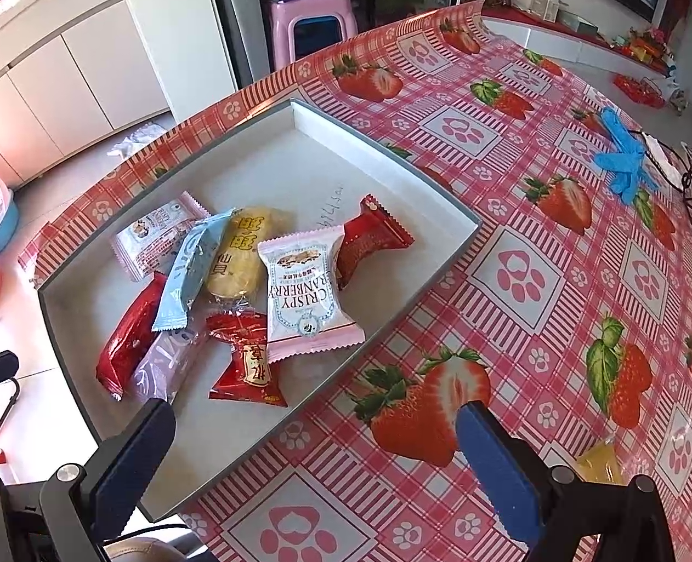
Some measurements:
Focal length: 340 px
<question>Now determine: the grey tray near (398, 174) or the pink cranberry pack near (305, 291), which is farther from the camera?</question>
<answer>The grey tray</answer>
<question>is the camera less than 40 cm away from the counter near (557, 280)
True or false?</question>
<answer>True</answer>
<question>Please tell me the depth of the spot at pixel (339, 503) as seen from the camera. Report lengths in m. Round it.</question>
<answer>Around 0.17 m</answer>
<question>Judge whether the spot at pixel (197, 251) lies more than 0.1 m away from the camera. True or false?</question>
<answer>True</answer>
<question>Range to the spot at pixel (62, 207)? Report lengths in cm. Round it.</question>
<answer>Around 98 cm</answer>
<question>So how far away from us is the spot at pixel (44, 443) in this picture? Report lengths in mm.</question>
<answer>Around 601 mm</answer>
